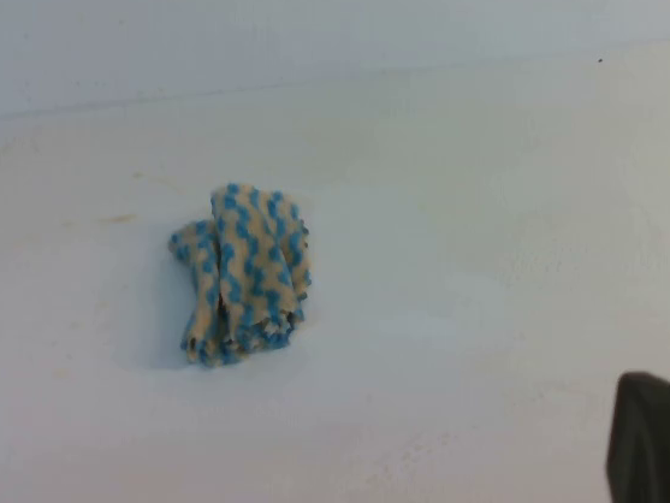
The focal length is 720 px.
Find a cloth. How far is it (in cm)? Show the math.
Location: (247, 256)
Opposite edges: (193, 278), (309, 264)
Size in pixels = √((309 - 193)² + (278 - 264)²) = 117 px
Physical size ≈ 6.4 cm
Depth = focal length · physical size / size in pixels = 720 · 6.4 / 117 = 39.4 cm
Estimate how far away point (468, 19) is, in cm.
60.3
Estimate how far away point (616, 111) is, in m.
0.559
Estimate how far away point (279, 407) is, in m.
0.350
